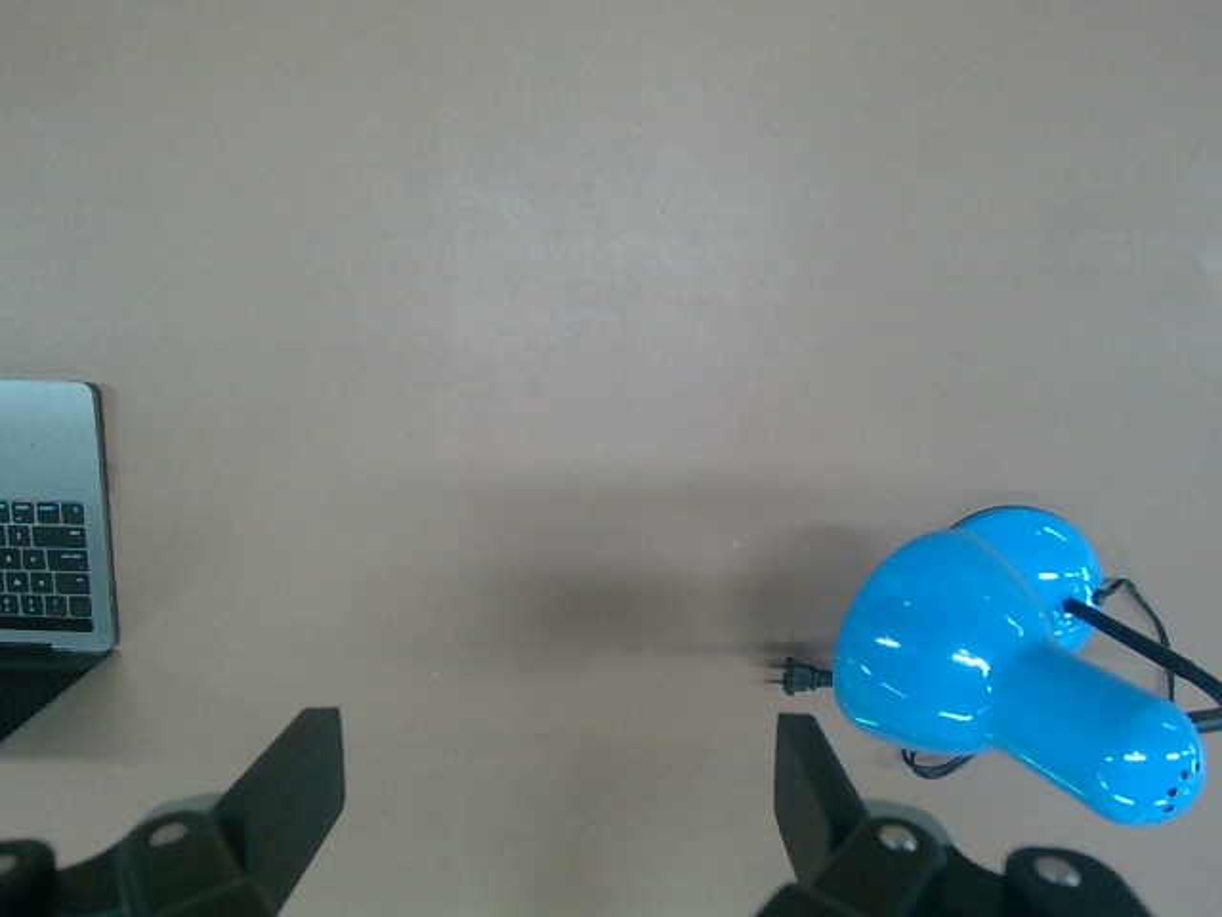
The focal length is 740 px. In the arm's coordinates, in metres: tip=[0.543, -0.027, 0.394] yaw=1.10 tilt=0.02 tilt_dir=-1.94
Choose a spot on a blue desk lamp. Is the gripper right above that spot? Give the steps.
Blue desk lamp: at (1009, 661)
Going straight down, the gripper lands at: (607, 478)
Gap right in the image ≈ 0.178 m
Gap up in the image ≈ -0.045 m
Image right, in the arm's axes = (cos(yaw), sin(yaw)) = (cos(1.10), sin(1.10)) = (0.454, 0.891)
Image up, in the arm's axes = (-sin(yaw), cos(yaw)) = (-0.891, 0.454)
Move = gap right * image right + gap up * image up = 0.178 * (0.454, 0.891) + (-0.045) * (-0.891, 0.454) = (0.121, 0.138) m
New position = tip + move = (0.543, -0.027) + (0.121, 0.138) = (0.664, 0.111) m
Distance to move = sqrt(0.121^2 + 0.138^2) = 0.184 m
Lined up (within 0.02 m)? 0.184 >= 0.02, so no
